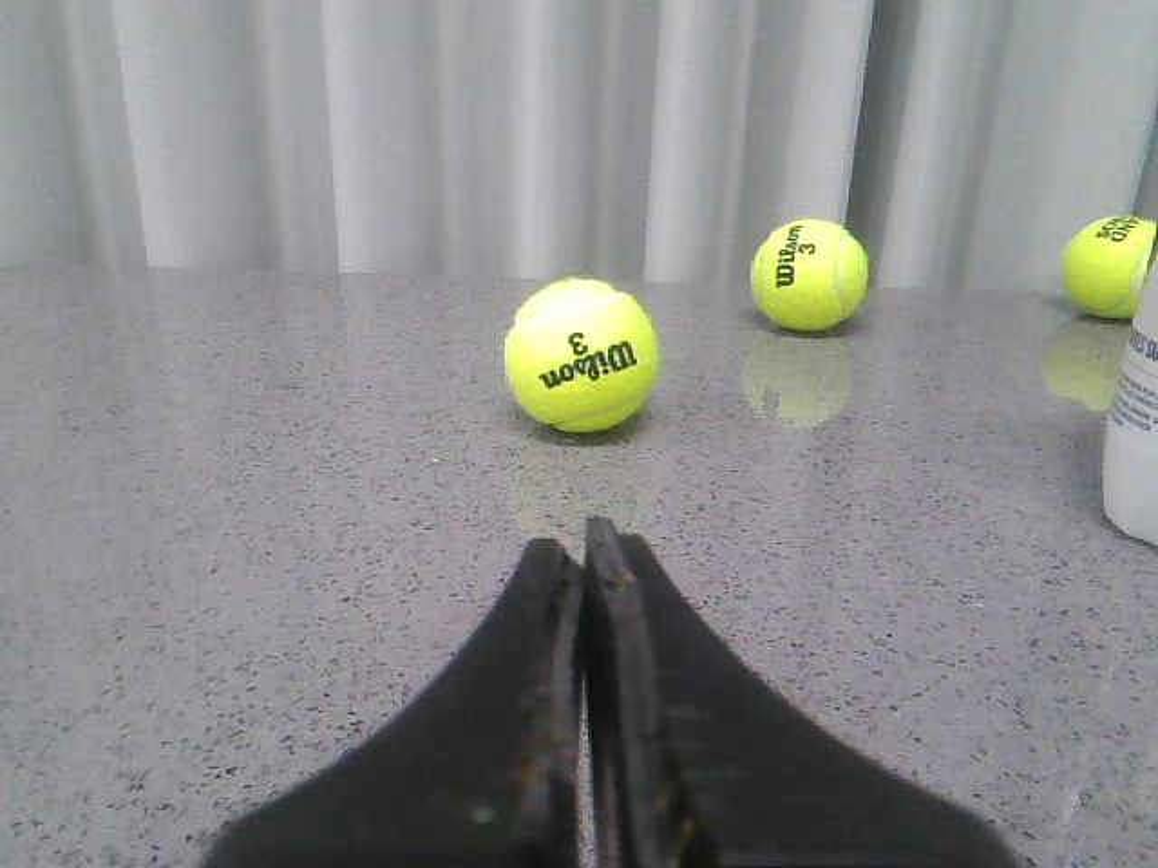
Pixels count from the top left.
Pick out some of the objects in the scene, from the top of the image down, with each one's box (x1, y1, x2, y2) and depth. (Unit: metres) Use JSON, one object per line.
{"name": "yellow tennis ball", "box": [1062, 215, 1156, 318], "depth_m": 0.559}
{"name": "yellow tennis ball", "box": [751, 219, 868, 331], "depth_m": 0.513}
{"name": "yellow tennis ball", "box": [505, 277, 660, 432], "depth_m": 0.365}

